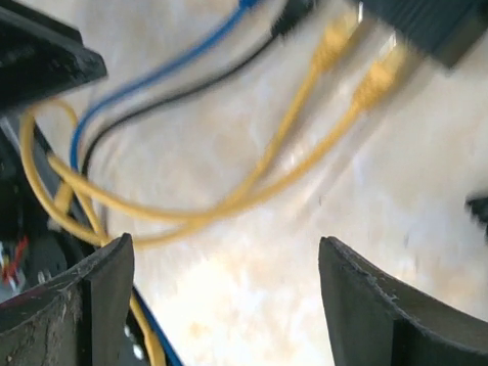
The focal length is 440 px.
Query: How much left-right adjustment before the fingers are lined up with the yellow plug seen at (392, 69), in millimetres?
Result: right by 75
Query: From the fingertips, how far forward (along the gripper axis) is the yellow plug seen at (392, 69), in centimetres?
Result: 9.0
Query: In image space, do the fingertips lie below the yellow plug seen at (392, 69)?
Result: yes
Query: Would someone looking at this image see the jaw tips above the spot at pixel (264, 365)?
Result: yes
